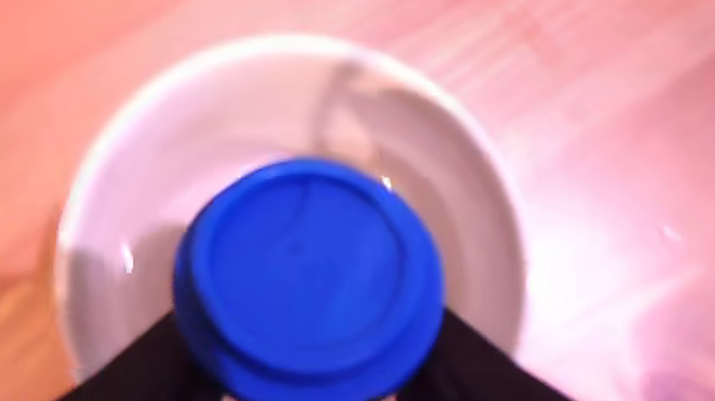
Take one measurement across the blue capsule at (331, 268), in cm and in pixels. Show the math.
Real span ≈ 3.1 cm
Edges: (216, 380), (402, 200)
Span in pixels = √((402 - 216)² + (380 - 200)²) = 259 px
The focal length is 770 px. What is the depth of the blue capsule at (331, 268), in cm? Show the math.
Depth = focal length · real span / span in pixels = 770 · 3.1 / 259 = 9.2 cm
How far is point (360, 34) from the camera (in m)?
0.22
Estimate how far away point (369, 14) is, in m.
0.22
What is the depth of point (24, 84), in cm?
21.8
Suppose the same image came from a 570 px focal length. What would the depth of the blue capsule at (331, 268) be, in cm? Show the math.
Depth = focal length · real span / span in pixels = 570 · 3.1 / 259 = 6.8 cm
